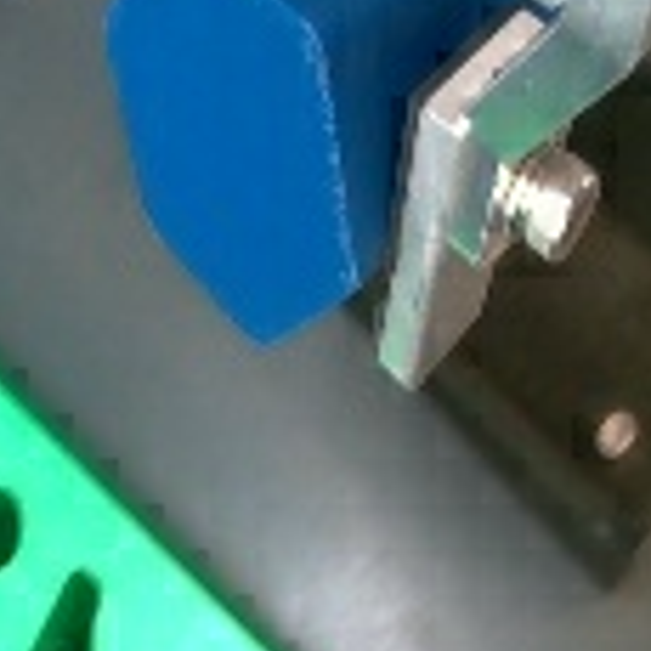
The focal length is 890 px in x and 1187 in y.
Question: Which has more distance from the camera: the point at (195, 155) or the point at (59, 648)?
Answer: point at (59, 648)

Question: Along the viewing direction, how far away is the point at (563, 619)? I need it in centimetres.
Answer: 29.6

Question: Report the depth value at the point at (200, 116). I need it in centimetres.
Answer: 13.0

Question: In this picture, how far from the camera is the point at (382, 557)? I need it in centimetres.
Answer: 31.1

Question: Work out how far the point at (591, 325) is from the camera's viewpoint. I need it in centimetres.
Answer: 30.9

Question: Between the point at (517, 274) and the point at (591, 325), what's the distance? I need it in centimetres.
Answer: 2.8

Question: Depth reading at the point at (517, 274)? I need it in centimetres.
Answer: 31.8

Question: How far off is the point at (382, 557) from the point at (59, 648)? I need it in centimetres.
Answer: 11.4

